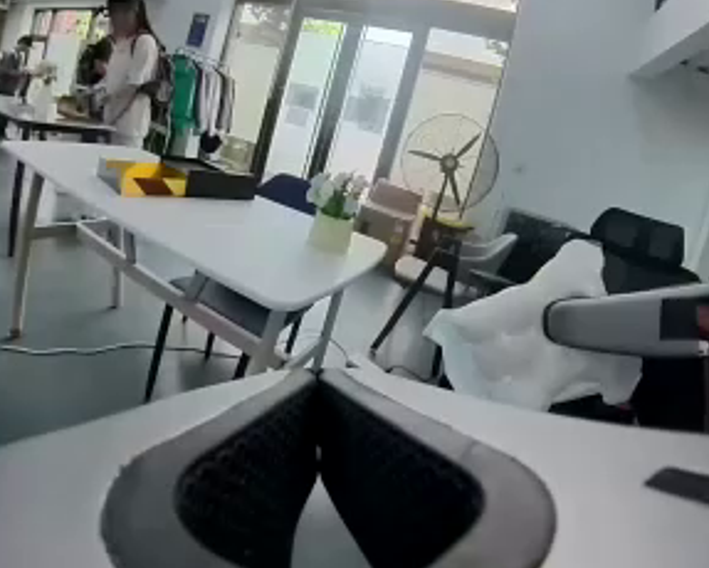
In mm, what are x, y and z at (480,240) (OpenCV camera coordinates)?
(1245, -395, 3622)

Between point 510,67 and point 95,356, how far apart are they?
3943mm

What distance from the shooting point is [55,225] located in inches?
43.63

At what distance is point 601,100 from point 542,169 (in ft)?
2.932

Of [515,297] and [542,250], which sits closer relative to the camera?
[515,297]

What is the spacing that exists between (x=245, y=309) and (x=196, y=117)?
10.878 ft

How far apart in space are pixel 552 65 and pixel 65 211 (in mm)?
4497

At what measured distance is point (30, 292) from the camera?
4.517ft

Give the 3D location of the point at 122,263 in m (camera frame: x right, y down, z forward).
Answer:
(-0.764, -0.041, 1.110)

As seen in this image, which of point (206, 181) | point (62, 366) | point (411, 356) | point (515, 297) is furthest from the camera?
point (411, 356)

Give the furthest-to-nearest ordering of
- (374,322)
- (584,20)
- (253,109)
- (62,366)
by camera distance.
(253,109)
(584,20)
(374,322)
(62,366)

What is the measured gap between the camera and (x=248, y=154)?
174.22 inches

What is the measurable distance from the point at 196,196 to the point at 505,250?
1443 mm

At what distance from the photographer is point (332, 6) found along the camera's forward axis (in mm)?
3543

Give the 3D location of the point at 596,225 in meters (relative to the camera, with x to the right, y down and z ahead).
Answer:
(0.936, -0.184, 1.320)

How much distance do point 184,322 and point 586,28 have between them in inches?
163.77

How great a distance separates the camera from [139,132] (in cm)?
193.2

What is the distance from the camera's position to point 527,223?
2864mm

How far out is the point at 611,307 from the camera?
164mm

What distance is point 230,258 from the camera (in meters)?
0.658

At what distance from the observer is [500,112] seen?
129.07 inches

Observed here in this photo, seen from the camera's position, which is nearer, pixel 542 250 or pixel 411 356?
pixel 411 356

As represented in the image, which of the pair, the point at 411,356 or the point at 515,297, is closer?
the point at 515,297
